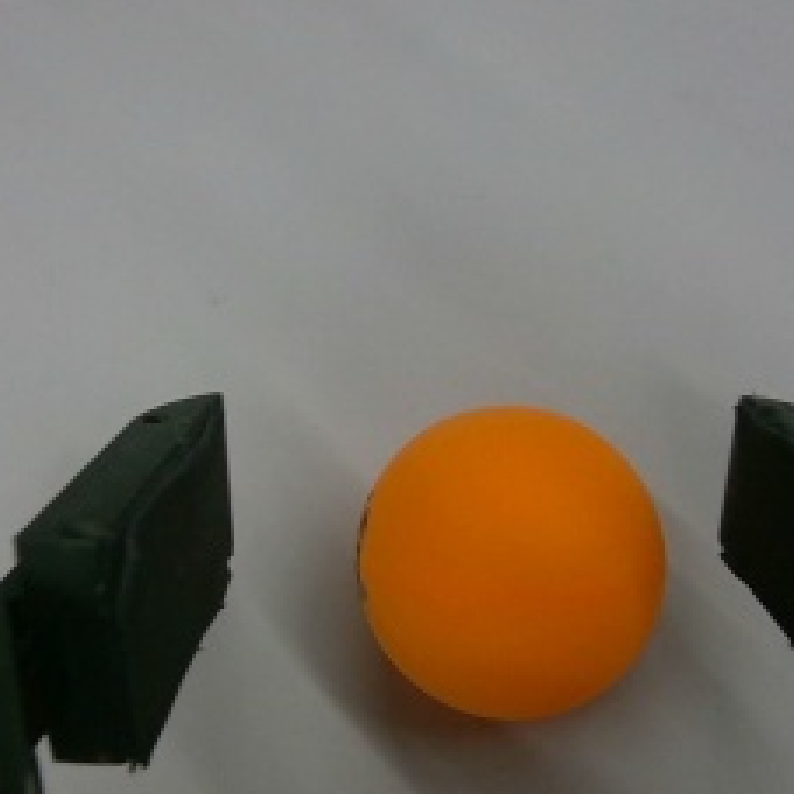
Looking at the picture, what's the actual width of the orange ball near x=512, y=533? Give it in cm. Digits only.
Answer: 3.6
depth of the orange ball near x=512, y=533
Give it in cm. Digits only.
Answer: 8.5
